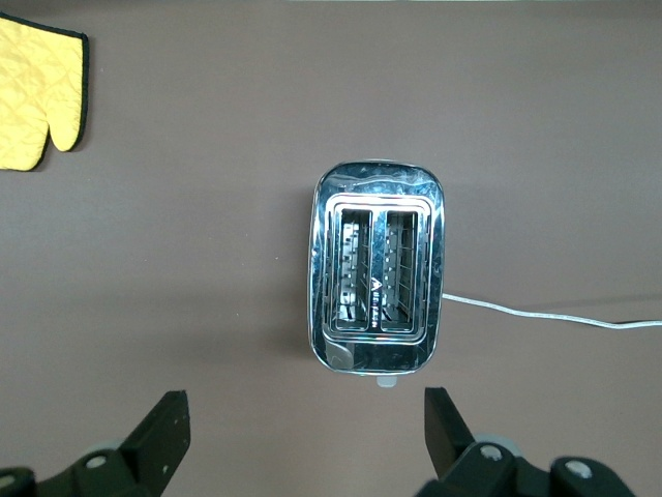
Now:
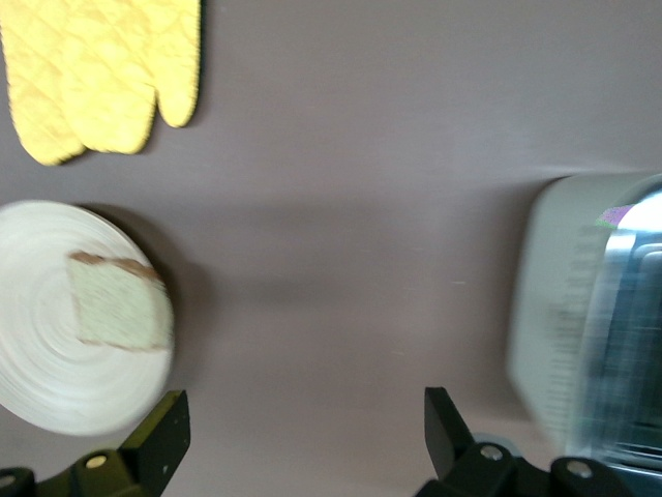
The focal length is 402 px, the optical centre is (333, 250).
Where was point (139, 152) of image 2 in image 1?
[32, 170]
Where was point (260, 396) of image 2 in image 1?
[131, 360]
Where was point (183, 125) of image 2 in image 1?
[69, 150]
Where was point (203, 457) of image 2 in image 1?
[82, 421]
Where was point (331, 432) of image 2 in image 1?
[189, 385]
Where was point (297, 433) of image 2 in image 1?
[162, 389]
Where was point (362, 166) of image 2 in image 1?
[204, 178]
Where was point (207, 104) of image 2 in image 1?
[89, 135]
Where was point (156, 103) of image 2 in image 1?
[48, 133]
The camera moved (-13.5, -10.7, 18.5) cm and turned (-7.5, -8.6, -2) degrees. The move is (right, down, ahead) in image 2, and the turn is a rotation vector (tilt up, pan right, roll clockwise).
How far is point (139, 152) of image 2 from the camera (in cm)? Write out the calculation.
Same point in image 1: (32, 170)
Lens distortion: small
Without the rotation = (32, 170) rotated by (7.5, 8.6, 2) degrees = (112, 115)
Shift in y = 115 - 152 = -37 px
Pixels from centre = 115 - 250 = -135 px
Depth = (focal length * move down - pixels from centre * move ahead) / shift = (402 * (-10.7) - (-135) * 18.5) / (-37) = (-4301.4 - (-2497.5)) / (-37) = -1803.9 / (-37) = 48.8 cm
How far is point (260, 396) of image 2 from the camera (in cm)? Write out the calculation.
Same point in image 1: (131, 360)
Lens distortion: small
Without the rotation = (131, 360) rotated by (7.5, 8.6, 2) degrees = (203, 295)
Shift in y = 295 - 396 = -101 px
Pixels from centre = 295 - 250 = 45 px
Depth = (focal length * move down - pixels from centre * move ahead) / shift = (402 * (-10.7) - 45 * 18.5) / (-101) = (-4301.4 - 832.5) / (-101) = -5133.9 / (-101) = 50.8 cm
